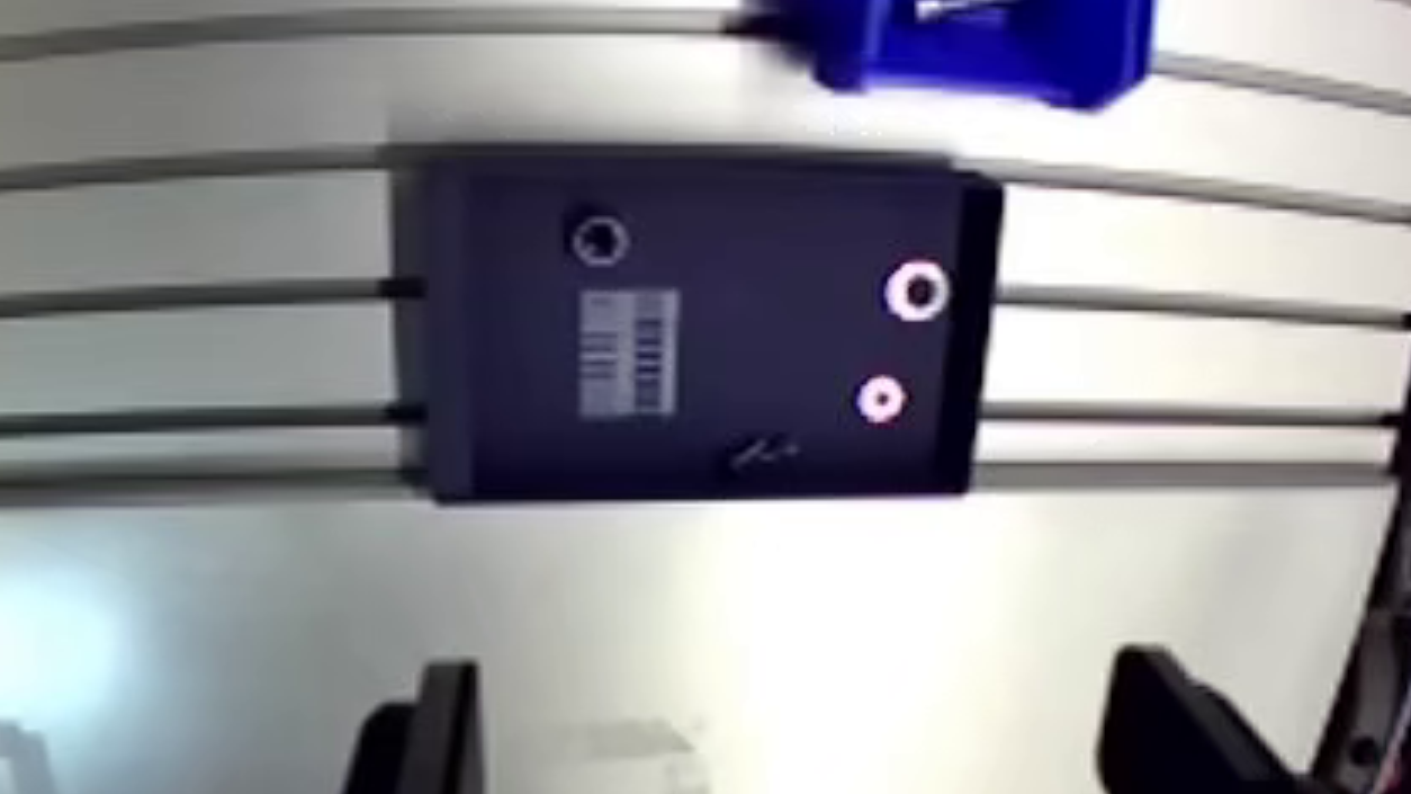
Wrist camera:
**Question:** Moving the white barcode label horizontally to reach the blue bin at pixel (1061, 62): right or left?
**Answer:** right

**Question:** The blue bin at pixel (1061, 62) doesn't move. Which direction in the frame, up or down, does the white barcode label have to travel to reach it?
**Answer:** up

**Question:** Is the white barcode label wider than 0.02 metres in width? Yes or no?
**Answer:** yes

